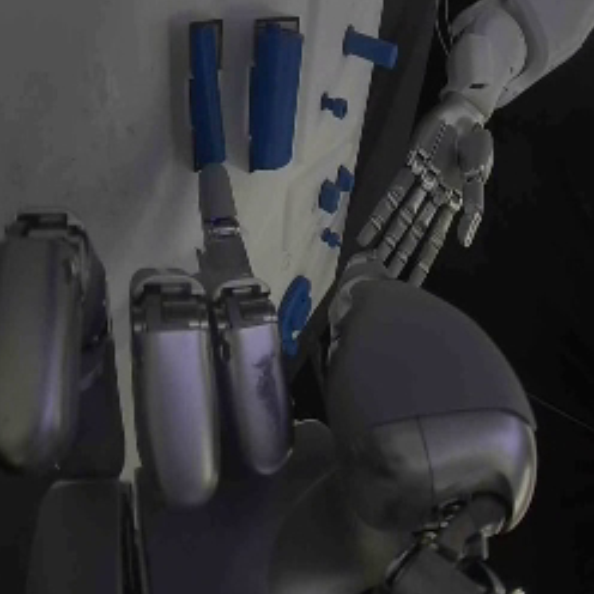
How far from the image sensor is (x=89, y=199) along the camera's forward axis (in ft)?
0.375

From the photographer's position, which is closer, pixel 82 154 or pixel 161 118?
pixel 82 154

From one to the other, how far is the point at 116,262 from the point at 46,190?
4.8 centimetres

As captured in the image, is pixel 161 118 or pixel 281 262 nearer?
pixel 161 118

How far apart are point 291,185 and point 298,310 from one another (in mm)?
126

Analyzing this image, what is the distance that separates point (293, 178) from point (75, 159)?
0.181 meters

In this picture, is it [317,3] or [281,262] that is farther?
[281,262]

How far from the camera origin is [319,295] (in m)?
0.465

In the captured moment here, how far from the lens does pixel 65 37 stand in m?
0.078

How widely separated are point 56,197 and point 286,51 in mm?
118

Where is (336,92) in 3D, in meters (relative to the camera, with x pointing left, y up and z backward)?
(-0.035, 0.144, -0.258)

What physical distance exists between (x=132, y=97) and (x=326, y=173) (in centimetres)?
22.3

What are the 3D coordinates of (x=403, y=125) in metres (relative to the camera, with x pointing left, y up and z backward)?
(-0.205, 0.257, -0.555)

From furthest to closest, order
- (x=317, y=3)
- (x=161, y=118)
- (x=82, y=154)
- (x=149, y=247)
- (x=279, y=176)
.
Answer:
(x=279, y=176), (x=317, y=3), (x=149, y=247), (x=161, y=118), (x=82, y=154)

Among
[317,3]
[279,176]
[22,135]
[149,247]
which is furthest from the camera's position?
[279,176]

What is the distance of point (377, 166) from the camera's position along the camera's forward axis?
48.4 centimetres

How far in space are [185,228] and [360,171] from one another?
30.6 centimetres

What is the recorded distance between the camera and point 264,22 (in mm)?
135

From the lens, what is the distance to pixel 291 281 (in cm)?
34.5

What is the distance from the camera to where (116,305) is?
0.481ft

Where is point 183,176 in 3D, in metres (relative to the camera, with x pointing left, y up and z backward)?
(0.060, 0.049, -0.156)

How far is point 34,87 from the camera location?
0.076 metres

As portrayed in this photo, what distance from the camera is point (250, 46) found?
0.453 feet
